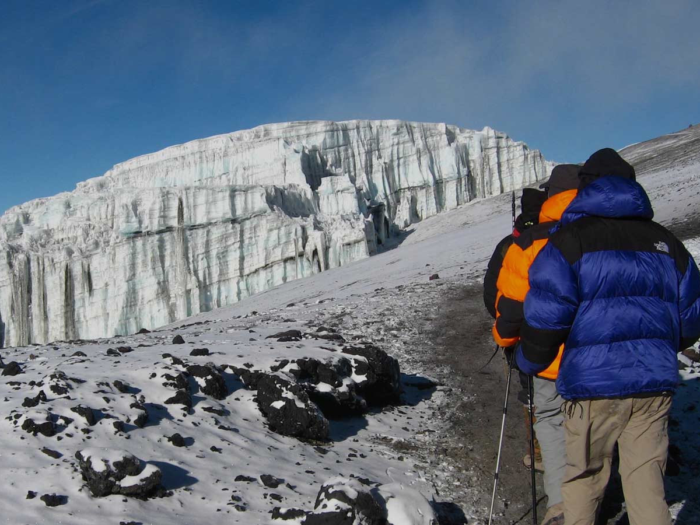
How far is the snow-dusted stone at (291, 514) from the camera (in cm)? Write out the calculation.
Edges: (270, 511), (305, 518)
True size ≈ 27.6 cm
Size in pixels = sqrt((305 - 270)^2 + (518 - 511)^2) = 36 px
Focal length ≈ 630 px
Depth = focal length * true size / size in pixels = 630 * 27.6 / 36 = 483.0 cm
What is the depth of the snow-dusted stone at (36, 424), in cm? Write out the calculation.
Edges: (19, 425), (56, 425)
True size ≈ 33.5 cm
Size in pixels = 56 - 19 = 37 px
Depth = focal length * true size / size in pixels = 630 * 33.5 / 37 = 570.4 cm
